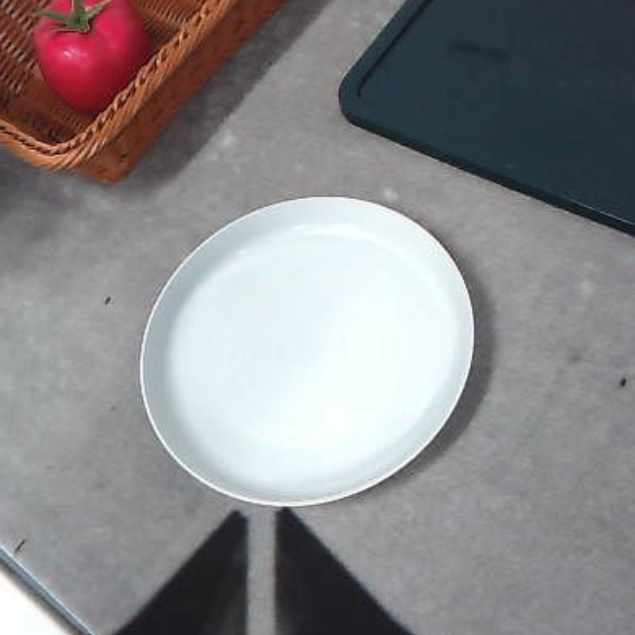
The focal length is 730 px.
[request] How wide does the white plate at (x=308, y=344) measure?
[reply] The white plate at (x=308, y=344) has a width of 0.184 metres.
[request] Report the point-to-point distance between the tomato at (x=91, y=38) and the white plate at (x=308, y=344).
[reply] Between the tomato at (x=91, y=38) and the white plate at (x=308, y=344), the distance is 0.245 metres.
